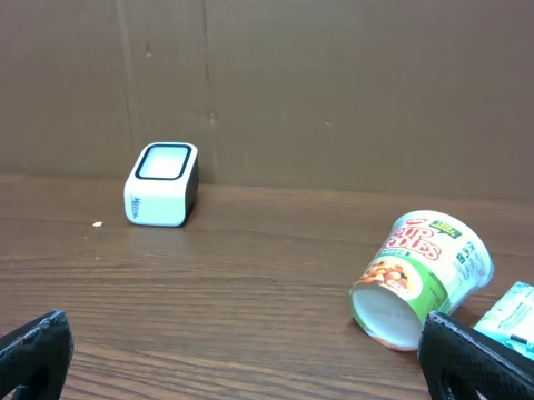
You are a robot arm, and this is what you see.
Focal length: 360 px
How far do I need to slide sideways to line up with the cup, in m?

0.155 to the right

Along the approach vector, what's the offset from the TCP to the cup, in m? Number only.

0.178

